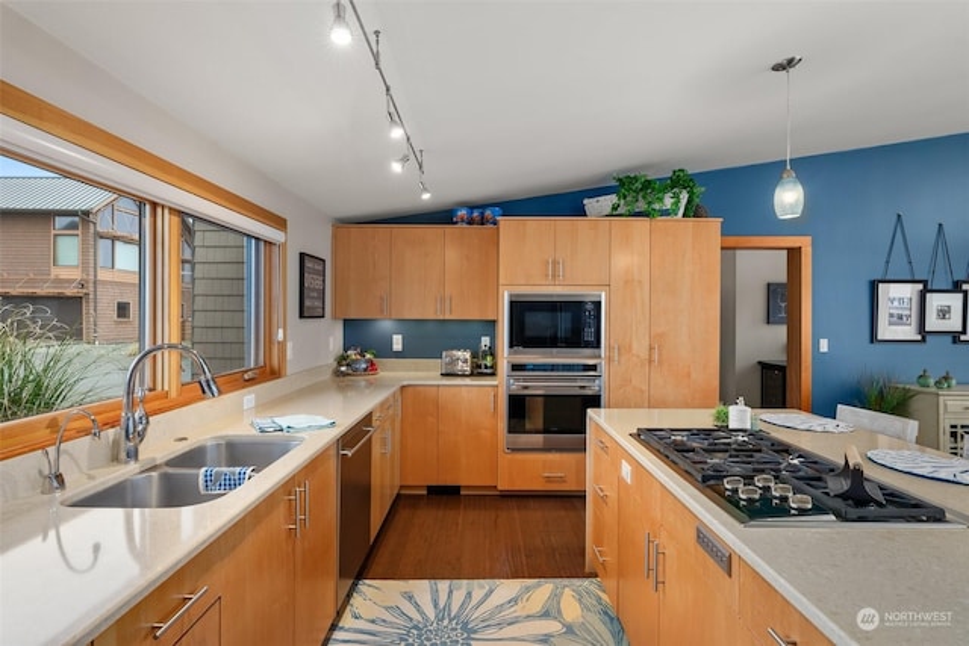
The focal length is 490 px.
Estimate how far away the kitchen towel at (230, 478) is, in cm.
164.6
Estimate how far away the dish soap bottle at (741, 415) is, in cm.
213.9
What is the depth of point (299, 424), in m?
2.17
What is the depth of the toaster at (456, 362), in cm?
424.2
